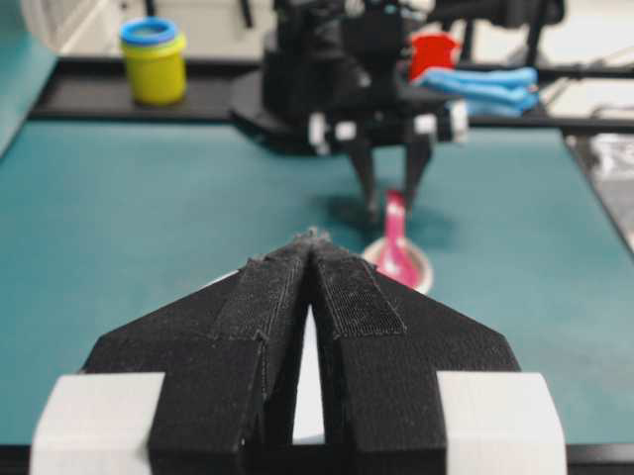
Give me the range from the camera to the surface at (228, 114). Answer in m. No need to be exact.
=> 0.74 m
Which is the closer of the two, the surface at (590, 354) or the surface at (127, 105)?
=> The surface at (590, 354)
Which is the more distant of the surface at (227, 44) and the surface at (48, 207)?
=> The surface at (227, 44)
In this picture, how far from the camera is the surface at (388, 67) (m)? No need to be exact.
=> 0.51 m
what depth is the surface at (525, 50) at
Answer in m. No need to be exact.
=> 0.90 m
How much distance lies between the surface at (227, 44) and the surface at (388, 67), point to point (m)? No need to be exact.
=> 1.01 m
